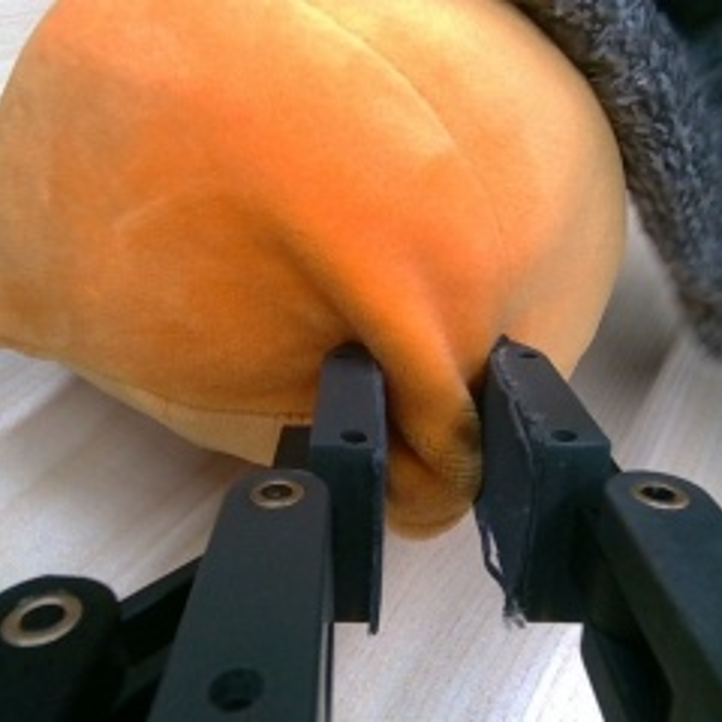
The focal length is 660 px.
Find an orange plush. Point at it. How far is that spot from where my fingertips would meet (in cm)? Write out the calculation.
Where the fingertips would meet: pixel (428, 404), depth ~ 11.4 cm
Orange plush: pixel (296, 175), depth ~ 8.2 cm
Ahead = object depth - fingertip depth = 8.2 - 11.4 = -3.2 cm
Right of the fingertips ~ -1.9 cm
Down from the fingertips ~ -3.1 cm
Straight-line distance = sqrt(ahead**2 + right**2 + down**2) = sqrt((-3.2)**2 + (-1.9)**2 + (-3.1)**2) = 4.8 cm
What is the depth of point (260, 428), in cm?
10.7
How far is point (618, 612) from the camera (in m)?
0.07
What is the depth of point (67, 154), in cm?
9.2
